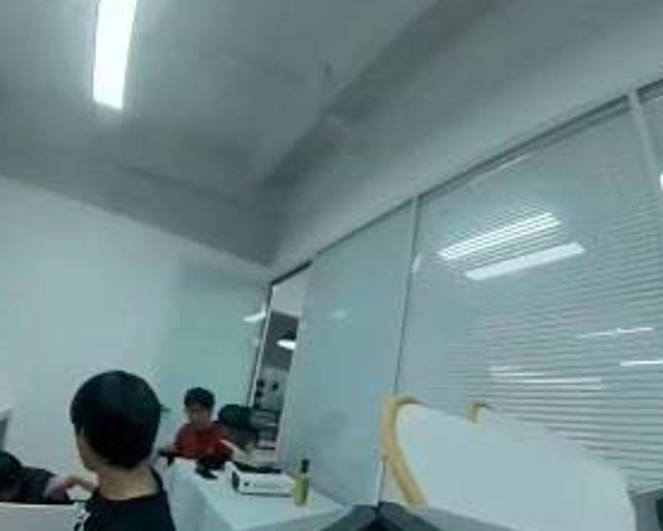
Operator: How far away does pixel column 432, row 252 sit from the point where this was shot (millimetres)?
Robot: Around 1581 mm.
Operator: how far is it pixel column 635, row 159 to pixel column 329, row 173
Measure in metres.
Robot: roughly 2.316 m
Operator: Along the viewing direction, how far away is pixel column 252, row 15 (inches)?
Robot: Estimated at 83.6 in.
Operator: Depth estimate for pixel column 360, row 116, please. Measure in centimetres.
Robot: Approximately 283.5 cm.
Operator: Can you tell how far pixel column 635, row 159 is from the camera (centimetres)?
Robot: Its depth is about 90.7 cm.
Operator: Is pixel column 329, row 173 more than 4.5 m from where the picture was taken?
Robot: no
